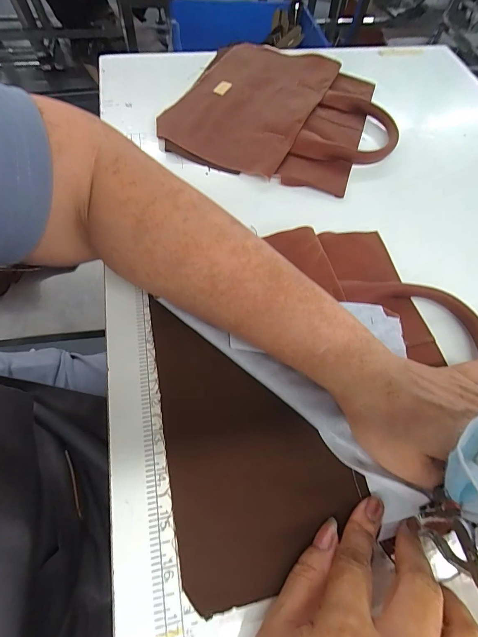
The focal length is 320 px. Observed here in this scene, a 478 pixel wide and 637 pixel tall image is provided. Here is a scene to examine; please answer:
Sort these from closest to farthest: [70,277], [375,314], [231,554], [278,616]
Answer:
1. [278,616]
2. [231,554]
3. [375,314]
4. [70,277]

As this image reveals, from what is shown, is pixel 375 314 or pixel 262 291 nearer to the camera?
pixel 262 291

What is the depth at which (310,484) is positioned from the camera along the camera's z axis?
0.208 m

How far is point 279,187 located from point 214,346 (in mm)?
197

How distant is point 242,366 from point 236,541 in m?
0.109

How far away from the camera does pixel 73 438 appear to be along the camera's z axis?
0.350 metres

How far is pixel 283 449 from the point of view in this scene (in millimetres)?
214

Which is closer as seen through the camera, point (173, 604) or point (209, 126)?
point (173, 604)

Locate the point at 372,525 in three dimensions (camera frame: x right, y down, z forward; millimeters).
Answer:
(81, 125, 194)

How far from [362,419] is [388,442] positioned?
19mm

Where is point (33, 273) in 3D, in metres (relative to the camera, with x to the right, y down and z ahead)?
(-0.365, -0.081, 0.573)

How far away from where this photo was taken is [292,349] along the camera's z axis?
0.199 m

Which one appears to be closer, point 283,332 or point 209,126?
point 283,332

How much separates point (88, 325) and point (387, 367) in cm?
48.2

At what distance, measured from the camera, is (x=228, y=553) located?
19.1cm

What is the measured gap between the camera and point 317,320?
0.630 ft

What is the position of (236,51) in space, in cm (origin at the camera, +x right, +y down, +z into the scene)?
(-0.3, -36.6, 44.0)

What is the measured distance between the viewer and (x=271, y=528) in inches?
7.66

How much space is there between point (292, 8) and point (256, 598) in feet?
5.516

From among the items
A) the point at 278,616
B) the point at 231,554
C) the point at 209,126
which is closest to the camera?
the point at 278,616

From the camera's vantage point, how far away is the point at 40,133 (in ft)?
0.561

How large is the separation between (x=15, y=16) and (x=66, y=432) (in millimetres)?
1949

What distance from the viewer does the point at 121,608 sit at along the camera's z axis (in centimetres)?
17.8
